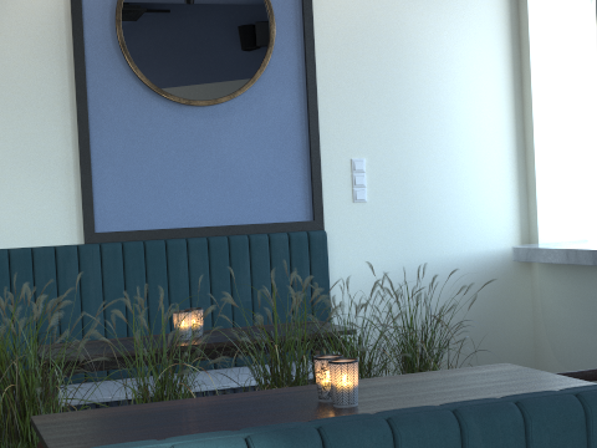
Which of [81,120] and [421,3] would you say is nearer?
[81,120]

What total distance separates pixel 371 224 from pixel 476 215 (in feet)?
2.20

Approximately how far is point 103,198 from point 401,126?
5.65 ft

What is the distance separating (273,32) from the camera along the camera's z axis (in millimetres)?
5988

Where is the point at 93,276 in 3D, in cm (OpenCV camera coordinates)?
(-103, 27, 563)

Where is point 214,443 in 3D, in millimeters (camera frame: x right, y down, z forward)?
(-117, 307, 1546)

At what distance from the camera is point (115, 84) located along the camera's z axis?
5746 millimetres

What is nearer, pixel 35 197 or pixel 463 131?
pixel 35 197

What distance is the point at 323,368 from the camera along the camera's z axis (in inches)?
114

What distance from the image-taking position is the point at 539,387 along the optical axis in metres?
2.95

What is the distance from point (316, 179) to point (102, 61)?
130 cm

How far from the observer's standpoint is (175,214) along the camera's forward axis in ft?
19.2

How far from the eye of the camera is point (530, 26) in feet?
21.0

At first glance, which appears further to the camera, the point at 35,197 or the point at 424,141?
the point at 424,141

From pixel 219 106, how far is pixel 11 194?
1168mm

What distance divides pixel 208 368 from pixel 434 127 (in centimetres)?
189

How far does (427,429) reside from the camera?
5.35 feet

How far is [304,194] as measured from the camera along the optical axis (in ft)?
19.9

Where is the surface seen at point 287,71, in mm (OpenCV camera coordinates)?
(-56, -831, 6041)

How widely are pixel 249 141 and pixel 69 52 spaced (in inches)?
40.8

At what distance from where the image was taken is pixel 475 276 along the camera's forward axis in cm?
640
